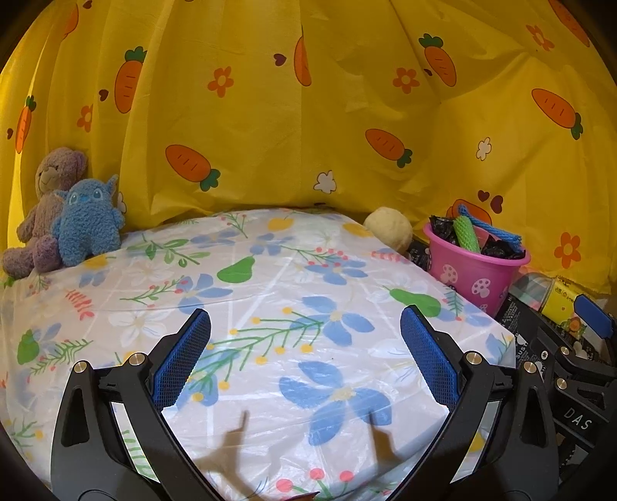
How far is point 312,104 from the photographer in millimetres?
465

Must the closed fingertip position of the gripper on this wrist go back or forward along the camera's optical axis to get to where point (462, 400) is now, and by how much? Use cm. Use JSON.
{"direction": "back", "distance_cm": 8.4}

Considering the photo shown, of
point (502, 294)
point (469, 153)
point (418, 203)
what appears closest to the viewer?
point (502, 294)

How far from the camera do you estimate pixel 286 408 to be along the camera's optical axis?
17.1cm

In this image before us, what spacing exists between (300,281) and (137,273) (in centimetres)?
29.6

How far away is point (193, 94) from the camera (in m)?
0.450

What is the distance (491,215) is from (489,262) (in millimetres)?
353

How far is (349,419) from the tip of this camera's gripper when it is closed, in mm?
126

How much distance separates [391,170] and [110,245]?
0.791 meters

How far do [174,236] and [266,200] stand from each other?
0.248m

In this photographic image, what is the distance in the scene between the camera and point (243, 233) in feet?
1.726

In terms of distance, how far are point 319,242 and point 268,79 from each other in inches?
14.83

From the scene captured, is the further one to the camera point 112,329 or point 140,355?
point 112,329

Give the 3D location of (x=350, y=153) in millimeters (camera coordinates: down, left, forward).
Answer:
(-255, -123, 607)

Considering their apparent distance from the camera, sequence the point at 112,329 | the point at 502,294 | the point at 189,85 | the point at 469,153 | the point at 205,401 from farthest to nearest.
the point at 469,153 → the point at 189,85 → the point at 502,294 → the point at 112,329 → the point at 205,401

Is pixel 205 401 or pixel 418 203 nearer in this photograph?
pixel 205 401

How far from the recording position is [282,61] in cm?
39.0

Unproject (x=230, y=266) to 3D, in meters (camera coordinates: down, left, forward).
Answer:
(0.036, 0.130, 0.393)

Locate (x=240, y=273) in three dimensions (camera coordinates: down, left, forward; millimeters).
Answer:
(46, 107, 375)

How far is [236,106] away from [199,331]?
531mm

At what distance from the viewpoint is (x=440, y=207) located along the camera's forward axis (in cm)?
65.0

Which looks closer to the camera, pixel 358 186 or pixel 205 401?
pixel 205 401

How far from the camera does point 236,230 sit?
53.1 cm

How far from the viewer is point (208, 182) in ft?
1.847

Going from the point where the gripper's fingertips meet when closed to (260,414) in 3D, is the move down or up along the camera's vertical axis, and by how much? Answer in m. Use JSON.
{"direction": "down", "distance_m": 0.111}

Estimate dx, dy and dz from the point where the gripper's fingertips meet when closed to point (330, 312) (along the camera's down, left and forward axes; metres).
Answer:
(0.053, -0.032, 0.166)

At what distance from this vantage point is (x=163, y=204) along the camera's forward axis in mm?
483
